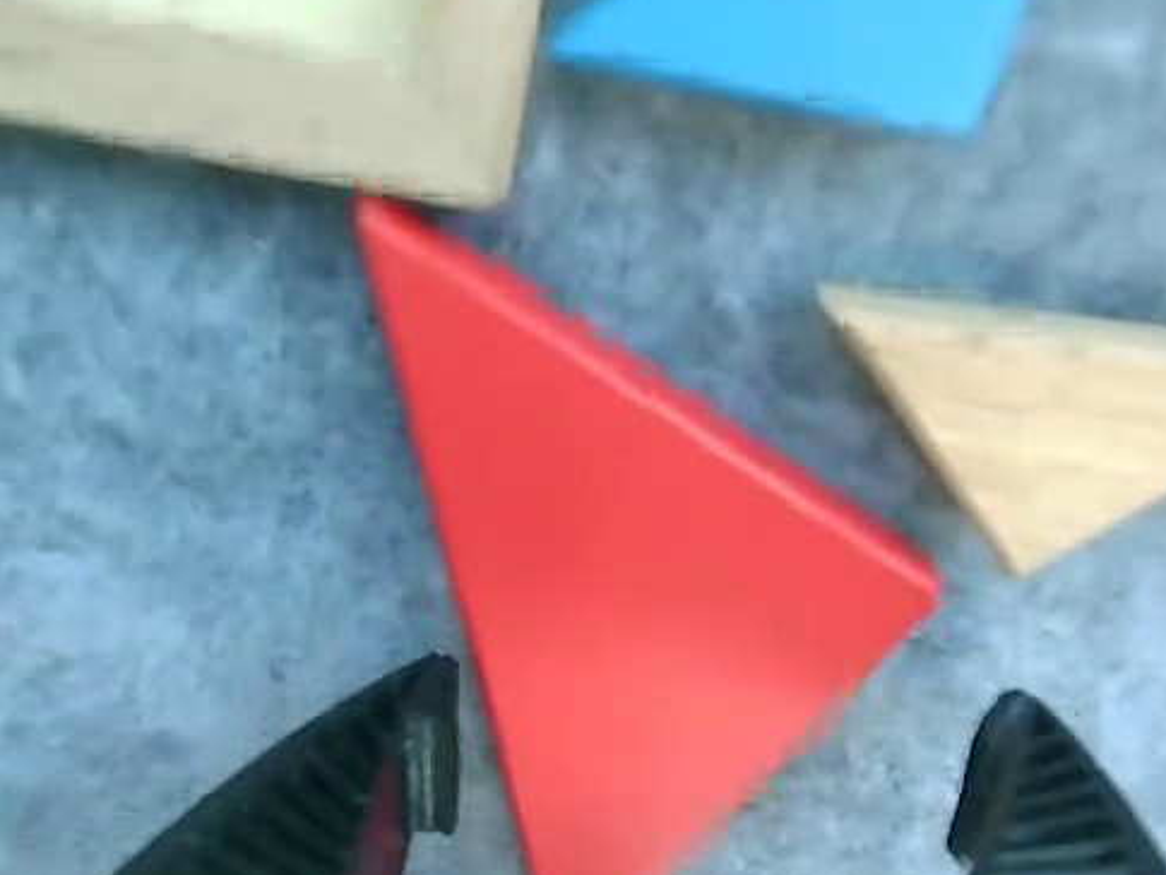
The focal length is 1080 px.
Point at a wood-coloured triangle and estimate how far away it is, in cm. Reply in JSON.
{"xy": [1051, 414], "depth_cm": 9.7}
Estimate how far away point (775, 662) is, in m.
0.107
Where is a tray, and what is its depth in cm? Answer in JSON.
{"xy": [212, 78], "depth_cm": 8.7}
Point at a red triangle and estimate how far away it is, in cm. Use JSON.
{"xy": [643, 633], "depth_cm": 10.6}
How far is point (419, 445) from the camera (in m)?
0.100
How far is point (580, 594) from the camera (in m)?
0.105
